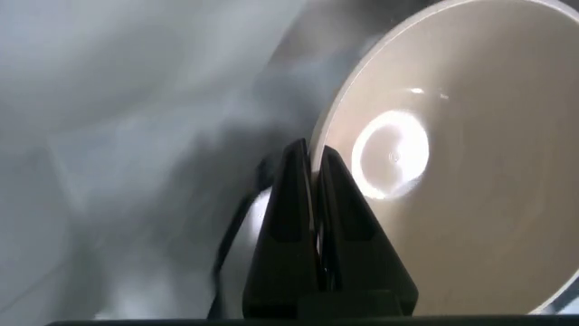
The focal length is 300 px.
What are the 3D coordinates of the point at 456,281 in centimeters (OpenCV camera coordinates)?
(9.6, 6.5, 16.5)

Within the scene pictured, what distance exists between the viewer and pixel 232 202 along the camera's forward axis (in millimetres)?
715

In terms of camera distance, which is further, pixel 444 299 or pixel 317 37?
pixel 317 37

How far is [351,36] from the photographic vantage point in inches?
24.61

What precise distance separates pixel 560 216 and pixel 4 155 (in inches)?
25.76

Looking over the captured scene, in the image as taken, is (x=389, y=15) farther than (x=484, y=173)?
Yes

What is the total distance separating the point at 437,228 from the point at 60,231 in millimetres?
610

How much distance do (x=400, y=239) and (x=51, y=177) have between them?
64.2 centimetres

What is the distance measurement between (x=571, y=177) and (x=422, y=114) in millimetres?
82

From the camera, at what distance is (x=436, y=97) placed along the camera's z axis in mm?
169

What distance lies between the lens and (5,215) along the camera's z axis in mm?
403

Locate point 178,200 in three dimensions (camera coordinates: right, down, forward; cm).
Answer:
(-25.1, 7.5, 67.2)

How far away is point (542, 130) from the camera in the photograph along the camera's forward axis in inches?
6.21

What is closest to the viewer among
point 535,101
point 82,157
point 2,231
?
point 535,101

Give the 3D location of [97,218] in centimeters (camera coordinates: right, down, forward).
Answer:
(-40.6, 10.8, 61.7)

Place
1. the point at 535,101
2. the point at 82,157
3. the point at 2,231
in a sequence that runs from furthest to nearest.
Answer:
the point at 82,157, the point at 2,231, the point at 535,101

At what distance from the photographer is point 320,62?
77.8cm

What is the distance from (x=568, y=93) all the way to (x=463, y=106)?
0.148 ft

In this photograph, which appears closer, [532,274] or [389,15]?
[532,274]

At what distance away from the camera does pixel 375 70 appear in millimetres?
141

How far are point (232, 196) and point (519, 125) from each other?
24.35 inches

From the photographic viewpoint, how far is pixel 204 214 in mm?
693

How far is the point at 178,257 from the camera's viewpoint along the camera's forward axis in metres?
0.681
